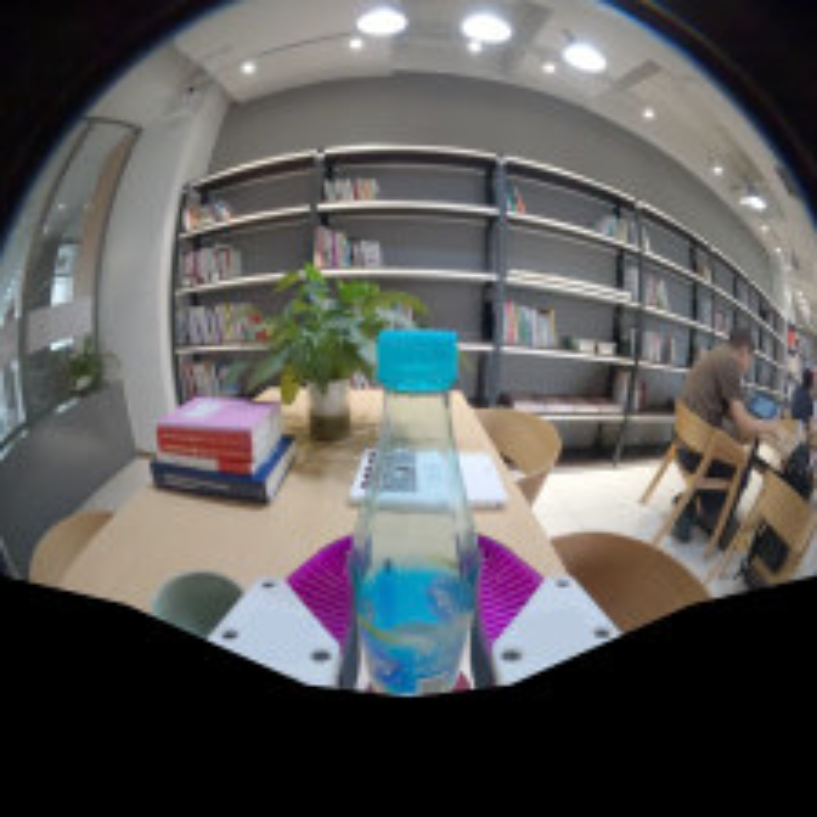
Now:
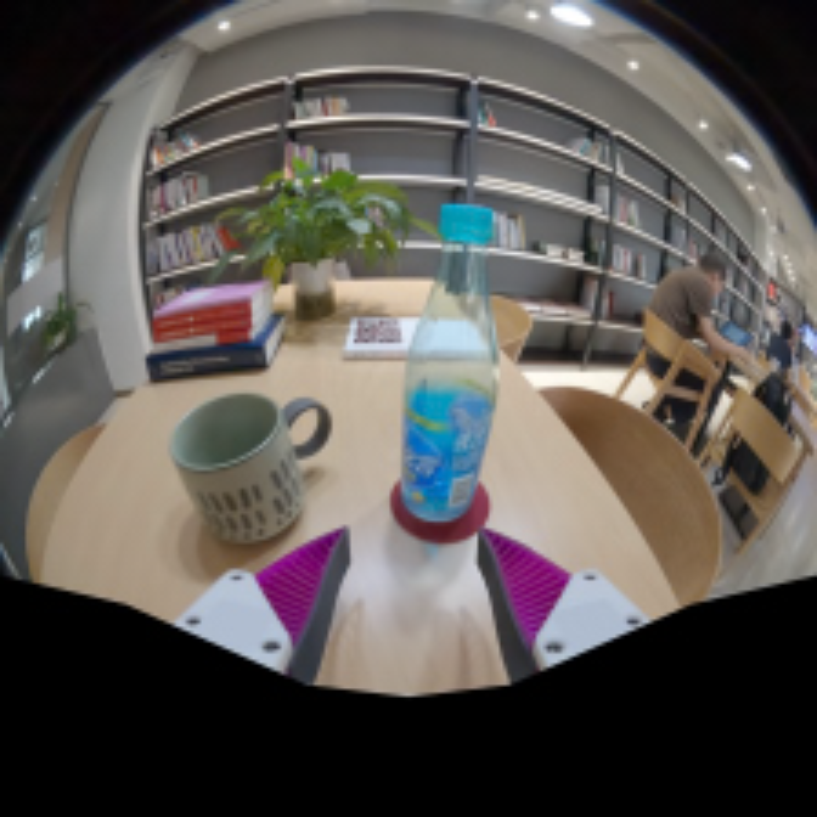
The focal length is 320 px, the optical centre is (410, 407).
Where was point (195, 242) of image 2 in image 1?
[225, 320]
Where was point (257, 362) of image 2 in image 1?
[258, 497]
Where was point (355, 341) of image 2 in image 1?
[362, 483]
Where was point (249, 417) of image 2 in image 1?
[228, 595]
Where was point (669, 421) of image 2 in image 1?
[698, 514]
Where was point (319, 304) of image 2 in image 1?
[333, 425]
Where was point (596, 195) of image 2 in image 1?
[625, 279]
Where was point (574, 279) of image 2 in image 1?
[606, 373]
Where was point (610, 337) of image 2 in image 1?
[642, 430]
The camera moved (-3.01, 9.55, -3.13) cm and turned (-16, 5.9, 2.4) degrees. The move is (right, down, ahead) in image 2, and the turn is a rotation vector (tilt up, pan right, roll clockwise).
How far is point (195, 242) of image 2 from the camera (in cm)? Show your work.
Same point in image 1: (225, 320)
Lens distortion: too large to triangulate
Depth by eye ≈ 148.8 cm
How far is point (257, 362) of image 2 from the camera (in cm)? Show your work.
Same point in image 1: (258, 497)
Lens distortion: too large to triangulate
Depth by eye ≈ 45.8 cm
